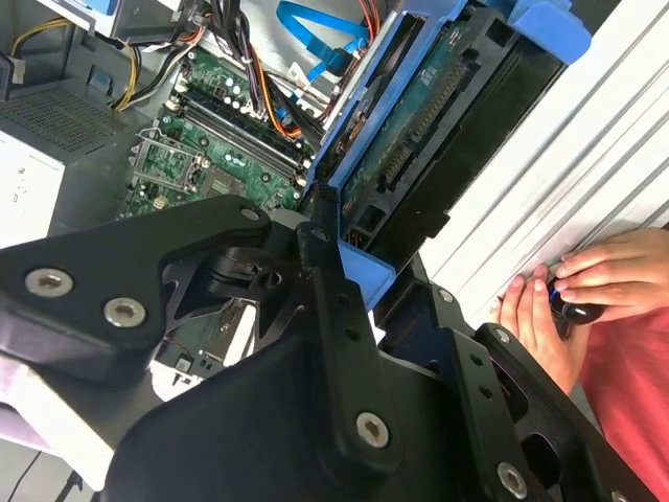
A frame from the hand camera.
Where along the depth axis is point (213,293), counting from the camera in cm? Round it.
11
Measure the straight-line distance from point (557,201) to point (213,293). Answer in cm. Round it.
46
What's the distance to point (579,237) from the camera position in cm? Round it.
48
